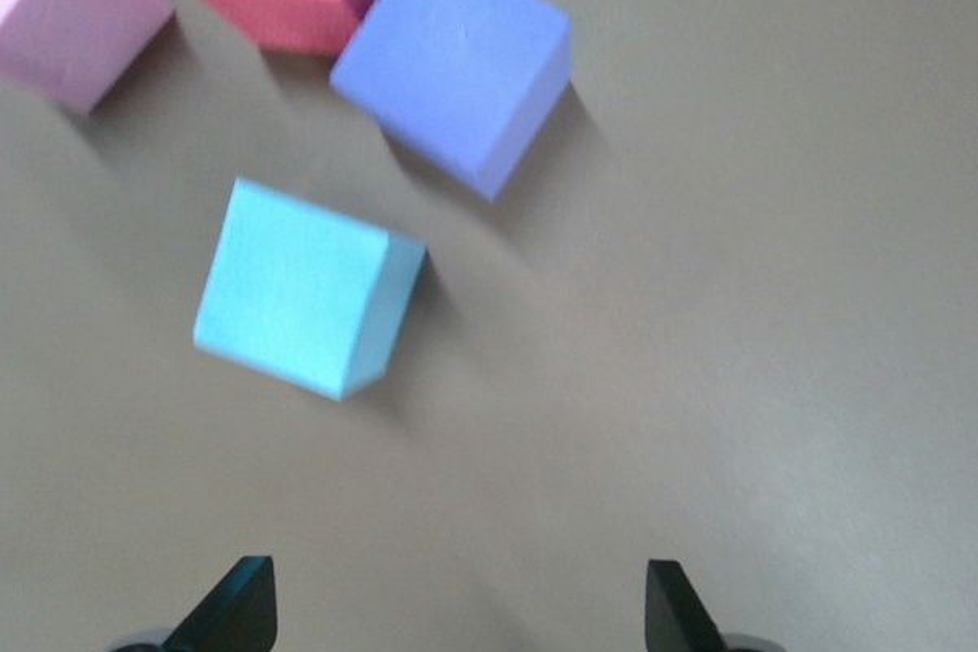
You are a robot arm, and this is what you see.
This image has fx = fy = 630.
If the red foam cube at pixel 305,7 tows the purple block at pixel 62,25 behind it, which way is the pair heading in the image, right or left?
Right
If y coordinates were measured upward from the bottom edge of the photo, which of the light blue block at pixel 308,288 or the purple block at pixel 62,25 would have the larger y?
The purple block
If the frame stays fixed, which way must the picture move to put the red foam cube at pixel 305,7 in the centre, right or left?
Right
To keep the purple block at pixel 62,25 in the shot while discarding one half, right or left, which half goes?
Right
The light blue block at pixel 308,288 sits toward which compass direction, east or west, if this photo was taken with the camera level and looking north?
West
